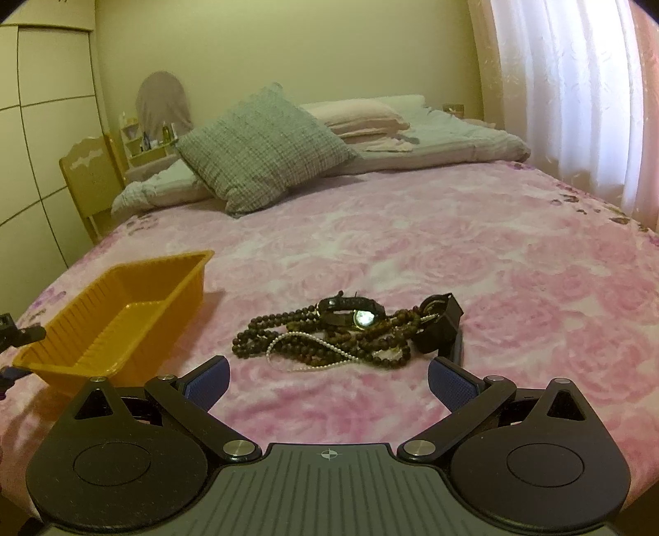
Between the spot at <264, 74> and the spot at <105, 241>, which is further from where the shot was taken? the spot at <264, 74>
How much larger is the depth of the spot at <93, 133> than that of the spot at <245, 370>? 1308 millimetres
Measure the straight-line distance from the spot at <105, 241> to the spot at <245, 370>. 842 millimetres
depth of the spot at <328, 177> 936 millimetres
